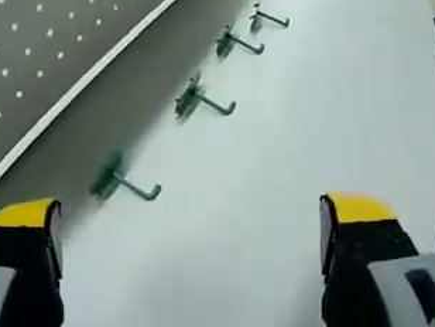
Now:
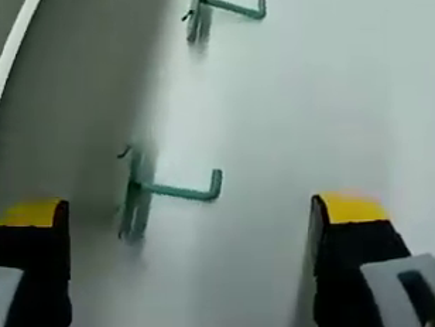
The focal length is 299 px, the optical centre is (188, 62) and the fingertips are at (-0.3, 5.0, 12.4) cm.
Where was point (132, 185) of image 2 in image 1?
[110, 170]
